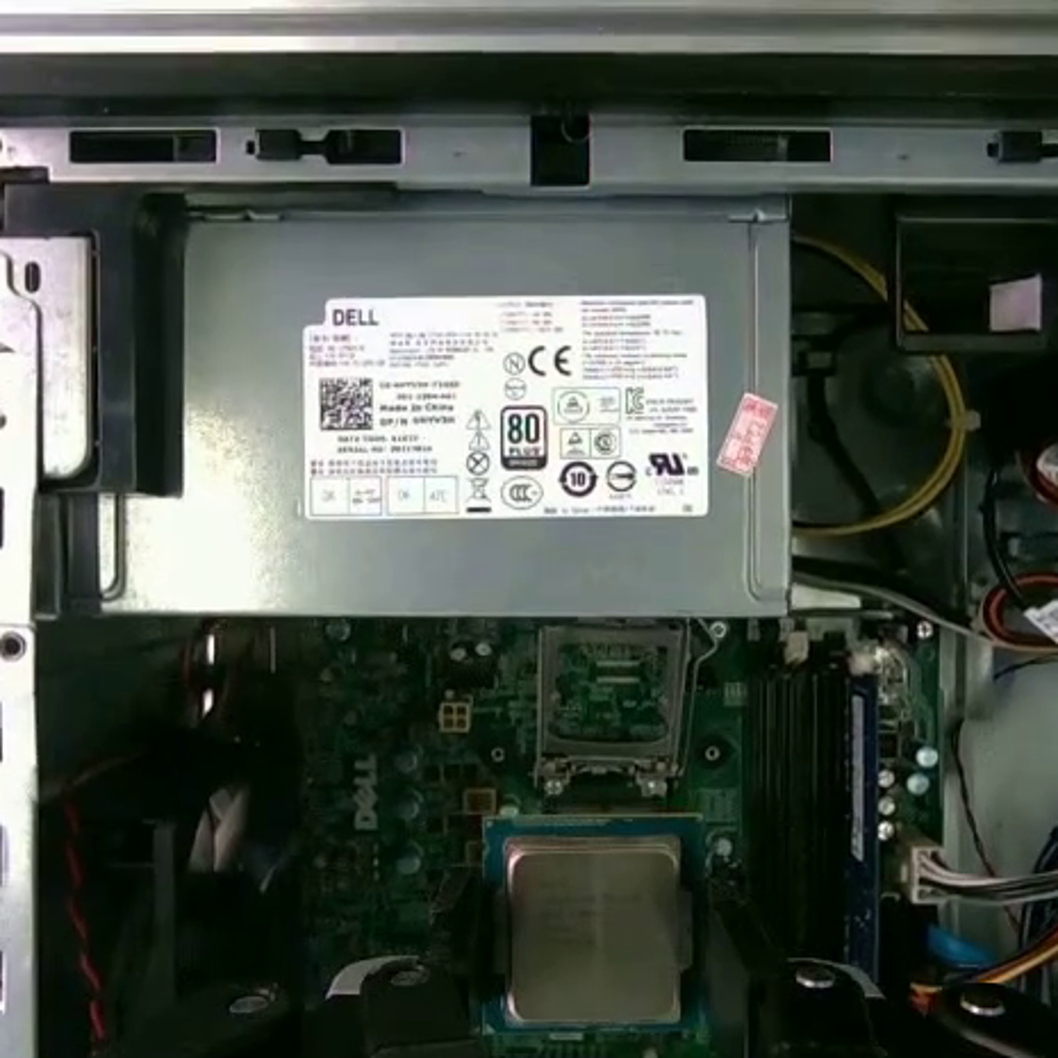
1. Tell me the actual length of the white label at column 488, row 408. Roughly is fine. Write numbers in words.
eight centimetres
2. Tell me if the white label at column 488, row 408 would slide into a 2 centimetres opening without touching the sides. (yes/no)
no
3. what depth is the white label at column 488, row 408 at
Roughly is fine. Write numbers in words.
seventeen centimetres
